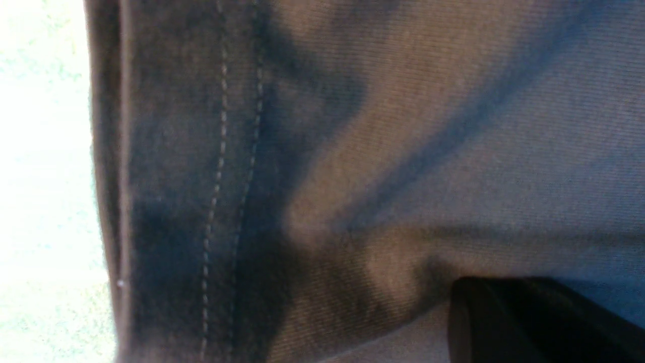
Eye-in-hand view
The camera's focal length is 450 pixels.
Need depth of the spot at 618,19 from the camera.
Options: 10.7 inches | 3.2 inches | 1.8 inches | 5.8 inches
3.2 inches
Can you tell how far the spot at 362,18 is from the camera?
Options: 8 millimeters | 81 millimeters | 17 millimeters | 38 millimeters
81 millimeters
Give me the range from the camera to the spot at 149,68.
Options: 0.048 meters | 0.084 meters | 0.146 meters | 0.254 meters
0.084 meters
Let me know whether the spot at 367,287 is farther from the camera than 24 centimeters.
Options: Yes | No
No
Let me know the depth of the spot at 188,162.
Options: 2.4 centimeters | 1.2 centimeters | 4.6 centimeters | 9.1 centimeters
9.1 centimeters
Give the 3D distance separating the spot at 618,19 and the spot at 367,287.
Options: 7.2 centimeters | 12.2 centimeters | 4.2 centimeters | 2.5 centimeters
7.2 centimeters
